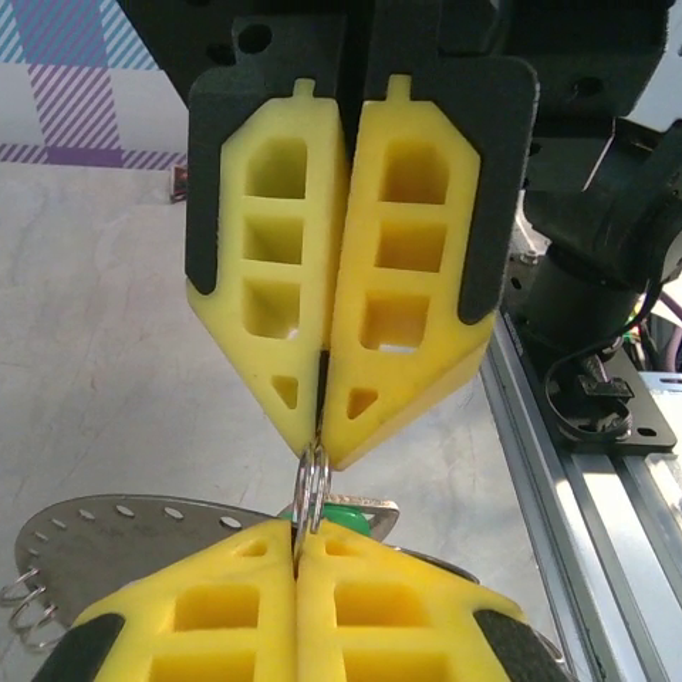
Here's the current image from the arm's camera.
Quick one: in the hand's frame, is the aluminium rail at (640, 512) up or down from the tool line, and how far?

Down: 5.3 inches.

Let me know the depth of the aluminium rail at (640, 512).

11.5 inches.

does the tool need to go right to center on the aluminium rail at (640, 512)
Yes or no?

Yes.

